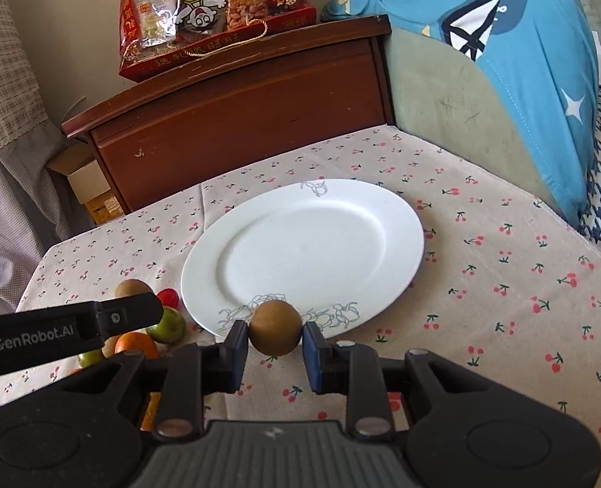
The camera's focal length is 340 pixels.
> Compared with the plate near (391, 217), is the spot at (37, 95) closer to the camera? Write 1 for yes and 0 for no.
0
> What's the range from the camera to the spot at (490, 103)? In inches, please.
10.2
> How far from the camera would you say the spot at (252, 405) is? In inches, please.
7.2
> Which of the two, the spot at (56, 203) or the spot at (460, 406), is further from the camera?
spot at (56, 203)
